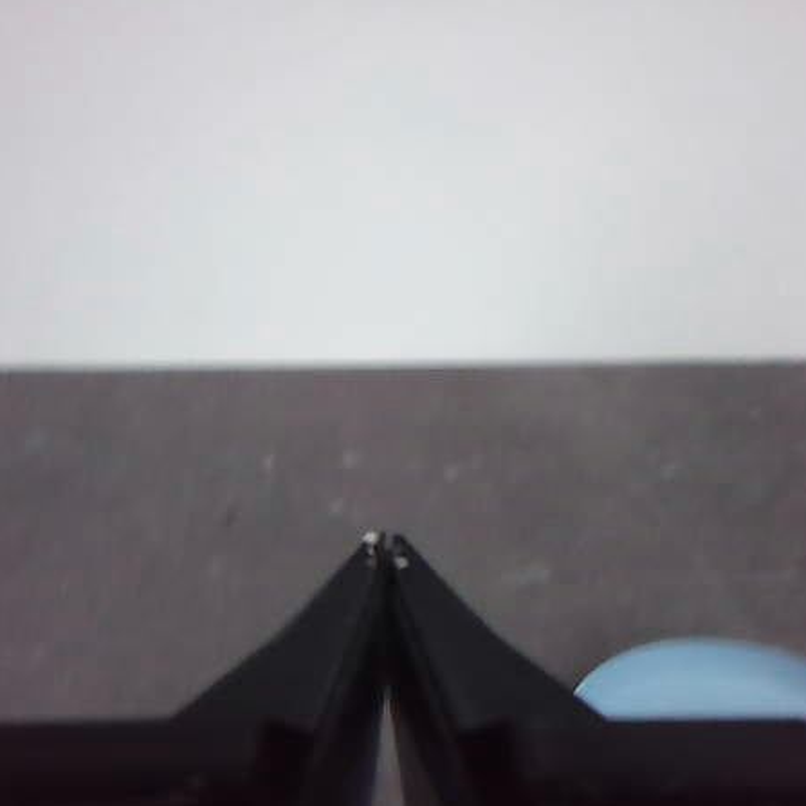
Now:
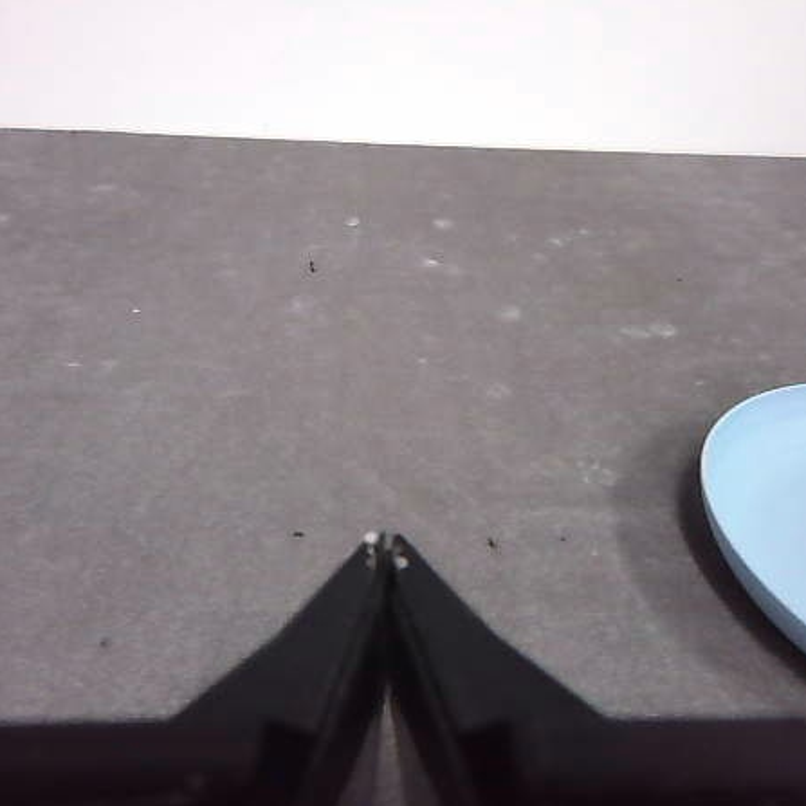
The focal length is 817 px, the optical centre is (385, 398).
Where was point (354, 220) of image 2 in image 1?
[269, 461]
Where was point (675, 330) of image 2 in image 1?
[548, 573]
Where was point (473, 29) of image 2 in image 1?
[374, 272]
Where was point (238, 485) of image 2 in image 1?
hidden
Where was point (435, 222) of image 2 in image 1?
[343, 459]
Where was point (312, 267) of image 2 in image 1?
[229, 521]
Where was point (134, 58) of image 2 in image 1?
[69, 306]
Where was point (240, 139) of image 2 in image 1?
[168, 369]
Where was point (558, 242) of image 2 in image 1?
[451, 475]
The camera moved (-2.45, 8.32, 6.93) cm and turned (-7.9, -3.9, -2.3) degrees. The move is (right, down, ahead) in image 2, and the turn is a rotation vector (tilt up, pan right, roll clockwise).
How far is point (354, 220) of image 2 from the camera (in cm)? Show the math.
Match in image 1: (269, 461)
Lens distortion: small
Without the rotation = (269, 461) rotated by (7.9, 3.9, 2.3) degrees = (325, 345)
Parallax in y = 345 − 220 = 125 px
Pixels from centre = 345 − 398 = -53 px
Depth = (focal length × move down − pixels from centre × move ahead) ÷ parallax = (817 × 8.32 − (-53) × 6.93) ÷ 125 = (6797.44 − (-367.29)) ÷ 125 = 7164.73 ÷ 125 = 57.3 cm
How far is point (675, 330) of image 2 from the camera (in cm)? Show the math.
Match in image 1: (548, 573)
Lens distortion: small
Without the rotation = (548, 573) rotated by (7.9, 3.9, 2.3) degrees = (598, 467)
Parallax in y = 467 − 330 = 137 px
Pixels from centre = 467 − 398 = 69 px
Depth = (focal length × move down − pixels from centre × move ahead) ÷ parallax = (817 × 8.32 − 69 × 6.93) ÷ 137 = (6797.44 − 478.17) ÷ 137 = 6319.27 ÷ 137 = 46.1 cm
